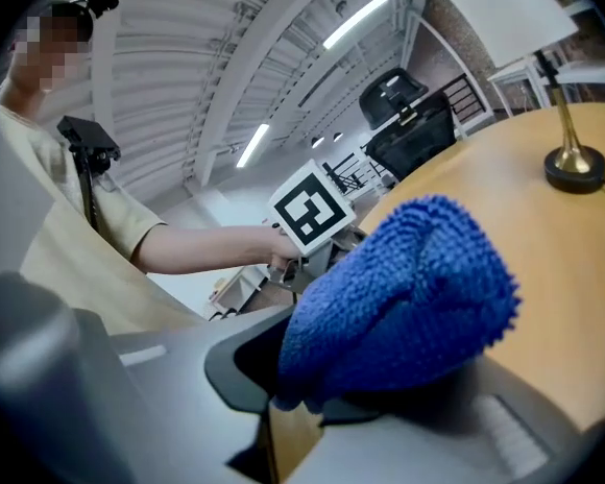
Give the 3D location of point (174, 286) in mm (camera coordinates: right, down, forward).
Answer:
(-2383, 863, 2491)

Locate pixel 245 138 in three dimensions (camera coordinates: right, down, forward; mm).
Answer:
(-1408, -2467, 3228)

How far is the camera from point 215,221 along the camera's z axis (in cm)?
308.2

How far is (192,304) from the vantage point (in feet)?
8.46

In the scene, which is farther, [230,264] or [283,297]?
[283,297]

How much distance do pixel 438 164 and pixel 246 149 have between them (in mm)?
3191

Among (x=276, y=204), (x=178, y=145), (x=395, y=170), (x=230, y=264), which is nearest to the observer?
(x=276, y=204)

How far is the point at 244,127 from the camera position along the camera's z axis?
2.82 m

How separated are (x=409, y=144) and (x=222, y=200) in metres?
3.53

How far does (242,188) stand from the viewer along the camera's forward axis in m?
3.84

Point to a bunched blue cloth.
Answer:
(406,291)

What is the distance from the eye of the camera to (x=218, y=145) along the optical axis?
7.413 ft

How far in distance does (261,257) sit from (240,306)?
319.2 centimetres

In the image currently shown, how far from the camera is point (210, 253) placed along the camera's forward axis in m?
0.22

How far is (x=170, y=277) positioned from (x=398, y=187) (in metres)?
3.60

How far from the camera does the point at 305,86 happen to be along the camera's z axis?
7.873 feet

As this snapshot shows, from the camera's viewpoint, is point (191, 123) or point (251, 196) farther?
point (251, 196)

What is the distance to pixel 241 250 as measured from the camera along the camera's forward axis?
21.0 cm
